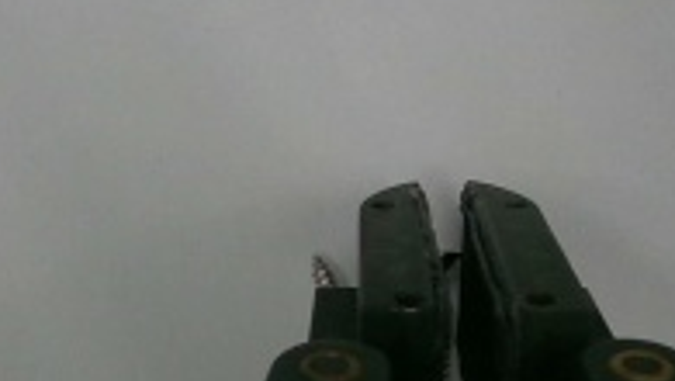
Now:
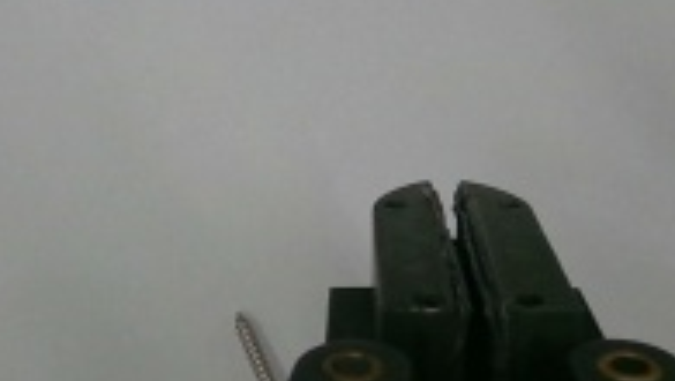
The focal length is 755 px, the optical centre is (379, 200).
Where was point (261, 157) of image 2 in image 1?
[345, 49]
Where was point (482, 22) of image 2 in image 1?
out of view
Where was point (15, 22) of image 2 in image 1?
out of view
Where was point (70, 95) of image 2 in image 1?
out of view
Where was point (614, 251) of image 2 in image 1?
out of view
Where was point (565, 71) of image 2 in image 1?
out of view
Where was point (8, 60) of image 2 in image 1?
out of view
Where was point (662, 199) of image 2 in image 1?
out of view
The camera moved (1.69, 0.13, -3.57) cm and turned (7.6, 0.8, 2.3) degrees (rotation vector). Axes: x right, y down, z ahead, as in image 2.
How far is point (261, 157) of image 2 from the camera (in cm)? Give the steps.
Match in image 1: (345, 49)
Lens distortion: small
Without the rotation = (345, 49) rotated by (-7.6, -0.8, -2.3) degrees = (331, 153)
Parallax in x = 331 - 261 = 70 px
Pixels from centre = 331 - 379 = -48 px
Depth = (focal length · move right - pixels from centre · move ahead) / parallax = (755 · 1.69 - (-48) · (-3.57)) / 70 = (1275.95 - 171.36) / 70 = 1104.59 / 70 = 15.8 cm
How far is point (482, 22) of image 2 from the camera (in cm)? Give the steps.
Match in image 1: out of view, so can't triangulate
Estimated depth ≈ 16.7 cm
